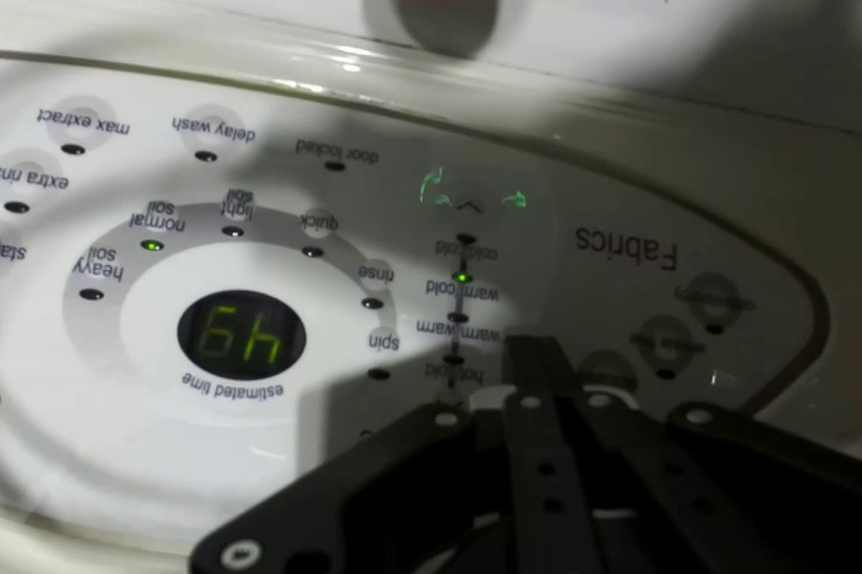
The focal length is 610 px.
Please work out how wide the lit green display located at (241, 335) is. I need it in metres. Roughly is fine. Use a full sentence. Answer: From the image, the width of the lit green display located at (241, 335) is estimated at 0.03 m.
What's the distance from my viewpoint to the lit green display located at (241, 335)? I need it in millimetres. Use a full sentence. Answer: Looking through the camera, the lit green display located at (241, 335) is about 166 mm away.
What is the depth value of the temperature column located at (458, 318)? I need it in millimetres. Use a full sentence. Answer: The temperature column located at (458, 318) has a depth from the camera of 176 mm.
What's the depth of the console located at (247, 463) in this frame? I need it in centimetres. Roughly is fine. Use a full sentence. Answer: The distance between the lens and the console located at (247, 463) is 16 cm.
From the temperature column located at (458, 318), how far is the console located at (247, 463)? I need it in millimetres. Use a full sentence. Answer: Between the temperature column located at (458, 318) and the console located at (247, 463), the distance is 69 mm.
